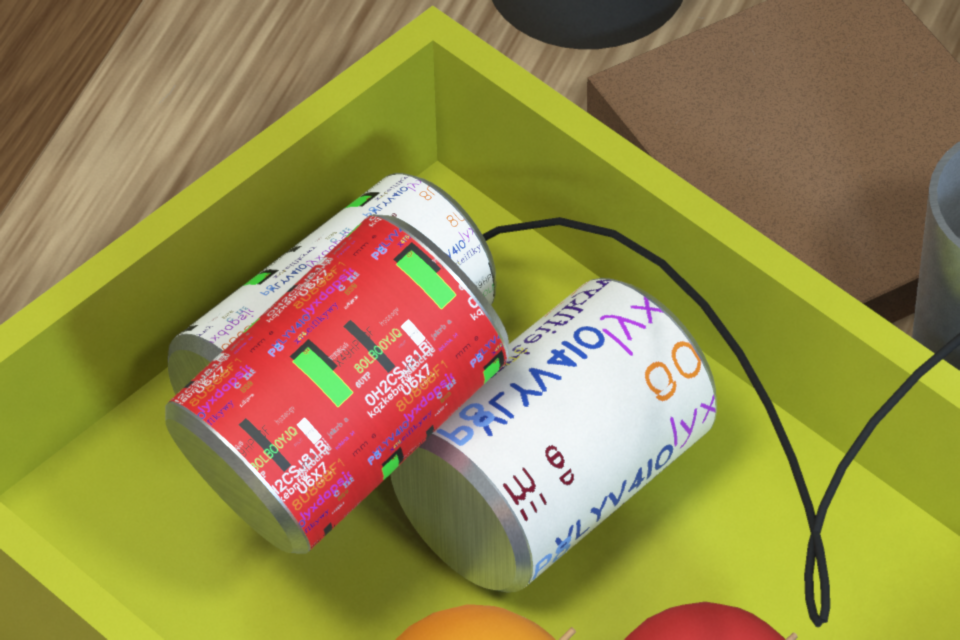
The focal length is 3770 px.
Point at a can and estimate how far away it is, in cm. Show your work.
Position in the image: (559, 435)
Endpoints: (427, 542), (682, 324)
Span in pixels = √((682 − 427)² + (542 − 324)²) = 335 px
Real span ≈ 12.7 cm
Distance = focal length × real span ÷ span in pixels = 3770 × 12.7 ÷ 335 = 142.9 cm
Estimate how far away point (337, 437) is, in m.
1.333
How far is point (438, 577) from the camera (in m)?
1.431
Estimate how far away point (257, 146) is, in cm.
147.6
